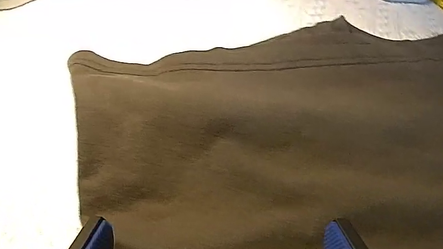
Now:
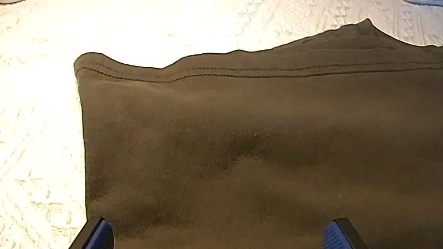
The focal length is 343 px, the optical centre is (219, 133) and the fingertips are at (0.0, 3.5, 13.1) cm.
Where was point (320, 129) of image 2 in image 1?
[294, 116]
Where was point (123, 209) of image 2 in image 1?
[111, 186]
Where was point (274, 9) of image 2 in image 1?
[253, 10]
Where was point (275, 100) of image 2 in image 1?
[252, 91]
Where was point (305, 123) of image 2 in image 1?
[279, 112]
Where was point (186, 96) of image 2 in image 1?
[168, 87]
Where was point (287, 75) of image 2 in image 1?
[263, 69]
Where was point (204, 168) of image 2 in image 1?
[184, 149]
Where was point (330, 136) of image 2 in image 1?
[304, 122]
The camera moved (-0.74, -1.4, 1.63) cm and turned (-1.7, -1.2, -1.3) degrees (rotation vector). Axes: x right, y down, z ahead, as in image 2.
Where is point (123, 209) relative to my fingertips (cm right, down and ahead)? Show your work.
Match in image 1: (111, 186)
Lens distortion: small
Without the rotation = (111, 186) rotated by (1.7, 1.2, 1.3) degrees = (118, 173)
Shift in y = 173 - 209 = -36 px
Pixels from centre = 173 - 133 = 40 px
Depth = (focal length · move down - pixels from centre · move ahead) / shift = (343 · (-1.4) - 40 · 1.63) / (-36) = (-480.2 - 65.2) / (-36) = -545.4 / (-36) = 15.1 cm
Right of the camera ≈ -4.4 cm
Down from the camera ≈ 3.5 cm
From the fingertips = (right, down, depth) - fingertips = (-4.4, 3.5, 15.1) - (0.0, 3.5, 13.1) = (-4.4, 0.0, 2.0) cm
Between the fingers? no
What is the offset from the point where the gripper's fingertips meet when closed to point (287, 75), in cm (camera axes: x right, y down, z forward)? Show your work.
Match in image 1: (263, 69)
Lens distortion: small
Without the rotation = (263, 69) rotated by (1.7, 1.2, 1.3) degrees = (272, 59)
Shift in y = 59 - 75 = -16 px
Pixels from centre = 59 - 133 = -74 px
Depth = (focal length · move down - pixels from centre · move ahead) / shift = (343 · (-1.4) - (-74) · 1.63) / (-16) = (-480.2 - (-120.62)) / (-16) = -359.58 / (-16) = 22.5 cm
Right of the camera = (x - centre x) · depth / focal length = (287 - 219) · 22.5 / 343 = 4.5 cm
Down from the camera = (y - centre y) · depth / focal length = (75 - 133) · 22.5 / 343 = -3.8 cm
From the fingertips = (right, down, depth) - fingertips = (4.5, -3.8, 22.5) - (0.0, 3.5, 13.1) = (4.5, -7.3, 9.4) cm
Between the fingers? no
